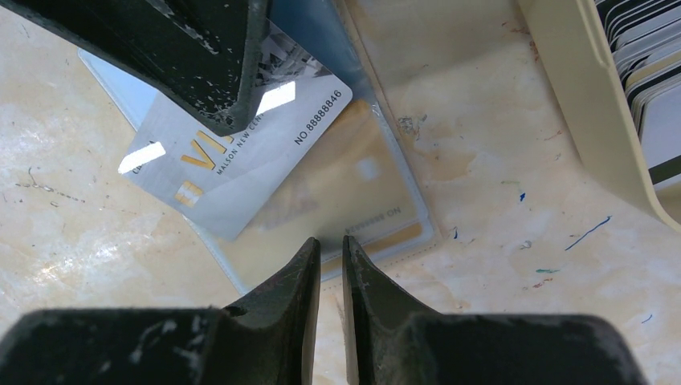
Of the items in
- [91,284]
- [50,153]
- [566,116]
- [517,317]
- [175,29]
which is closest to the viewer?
[517,317]

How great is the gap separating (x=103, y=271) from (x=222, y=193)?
97 millimetres

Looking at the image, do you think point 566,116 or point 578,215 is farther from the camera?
point 578,215

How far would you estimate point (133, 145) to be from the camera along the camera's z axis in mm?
132

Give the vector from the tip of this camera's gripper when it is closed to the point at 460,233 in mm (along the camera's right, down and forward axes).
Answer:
(61, -2, 16)

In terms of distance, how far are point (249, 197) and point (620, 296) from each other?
0.190m

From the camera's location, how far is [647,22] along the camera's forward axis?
3.93 inches

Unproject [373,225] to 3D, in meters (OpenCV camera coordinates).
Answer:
(0.013, 0.013, 0.145)

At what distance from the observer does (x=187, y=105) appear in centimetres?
10.6

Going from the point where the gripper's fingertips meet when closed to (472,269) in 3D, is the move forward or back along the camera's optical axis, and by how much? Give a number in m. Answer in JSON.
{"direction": "forward", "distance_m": 0.023}

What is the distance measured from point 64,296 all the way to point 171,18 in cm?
18.2

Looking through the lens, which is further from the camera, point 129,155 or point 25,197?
point 25,197

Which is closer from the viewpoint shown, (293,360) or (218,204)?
(293,360)

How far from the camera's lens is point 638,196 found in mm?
113

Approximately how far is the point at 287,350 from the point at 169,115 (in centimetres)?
10.6

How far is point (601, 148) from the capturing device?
119mm

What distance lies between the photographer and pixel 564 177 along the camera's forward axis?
6.02 inches

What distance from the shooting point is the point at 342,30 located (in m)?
0.129

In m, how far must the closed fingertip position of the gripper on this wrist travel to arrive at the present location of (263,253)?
0.030

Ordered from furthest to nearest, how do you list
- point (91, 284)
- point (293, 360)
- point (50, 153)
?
1. point (91, 284)
2. point (50, 153)
3. point (293, 360)

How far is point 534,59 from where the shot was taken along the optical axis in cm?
13.6

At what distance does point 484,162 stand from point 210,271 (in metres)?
0.144

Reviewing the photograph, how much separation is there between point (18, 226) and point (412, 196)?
194 mm

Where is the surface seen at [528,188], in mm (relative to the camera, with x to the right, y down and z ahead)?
(85, -3, 156)

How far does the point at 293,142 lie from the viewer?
0.427 feet

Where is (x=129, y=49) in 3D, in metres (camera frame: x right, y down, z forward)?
(-0.055, -0.038, 0.089)

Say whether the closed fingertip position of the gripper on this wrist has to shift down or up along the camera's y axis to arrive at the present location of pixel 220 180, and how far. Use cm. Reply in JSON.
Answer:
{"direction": "up", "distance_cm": 2.6}
